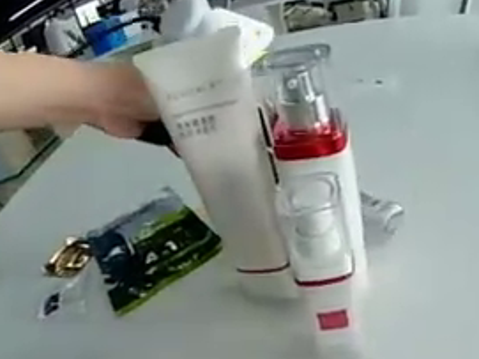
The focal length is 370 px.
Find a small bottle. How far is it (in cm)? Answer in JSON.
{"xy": [311, 207], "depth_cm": 15.1}
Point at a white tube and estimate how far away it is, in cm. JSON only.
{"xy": [197, 76], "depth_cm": 17.4}
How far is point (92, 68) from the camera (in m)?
0.25
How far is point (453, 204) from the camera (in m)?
0.30
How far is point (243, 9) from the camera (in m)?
2.06
